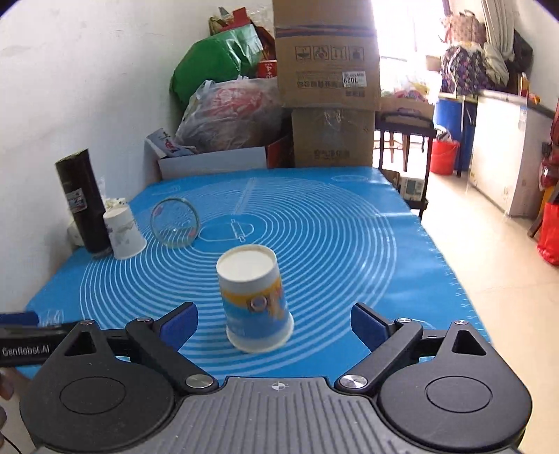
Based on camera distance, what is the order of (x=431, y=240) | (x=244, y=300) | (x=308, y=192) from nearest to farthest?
(x=244, y=300) < (x=431, y=240) < (x=308, y=192)

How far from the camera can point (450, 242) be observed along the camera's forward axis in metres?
1.094

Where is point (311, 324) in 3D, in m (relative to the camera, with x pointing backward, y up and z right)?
(-0.253, -0.079, 0.032)

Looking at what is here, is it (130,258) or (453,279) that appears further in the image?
(130,258)

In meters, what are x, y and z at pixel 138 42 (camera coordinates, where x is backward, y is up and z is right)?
(-0.533, 0.631, -0.437)

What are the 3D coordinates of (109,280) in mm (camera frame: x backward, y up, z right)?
(-336, -54, -261)

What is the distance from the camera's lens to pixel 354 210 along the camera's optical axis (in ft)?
1.484

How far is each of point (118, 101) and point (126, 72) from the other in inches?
4.05

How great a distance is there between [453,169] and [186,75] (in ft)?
7.182

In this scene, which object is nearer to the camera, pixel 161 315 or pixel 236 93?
pixel 161 315

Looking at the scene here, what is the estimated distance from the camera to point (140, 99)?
62.0cm

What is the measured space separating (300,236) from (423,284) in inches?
7.59

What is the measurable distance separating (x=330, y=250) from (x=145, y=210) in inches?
17.40

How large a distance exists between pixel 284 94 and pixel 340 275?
1.591ft

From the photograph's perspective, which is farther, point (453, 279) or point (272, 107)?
point (272, 107)

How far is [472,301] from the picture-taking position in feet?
2.532

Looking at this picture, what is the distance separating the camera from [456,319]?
8.92 inches

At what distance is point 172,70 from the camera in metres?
0.755

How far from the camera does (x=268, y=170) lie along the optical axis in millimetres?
692

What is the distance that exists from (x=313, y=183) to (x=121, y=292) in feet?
1.469

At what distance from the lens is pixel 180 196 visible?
596 millimetres

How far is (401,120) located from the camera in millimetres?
649

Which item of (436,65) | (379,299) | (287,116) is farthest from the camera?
(436,65)
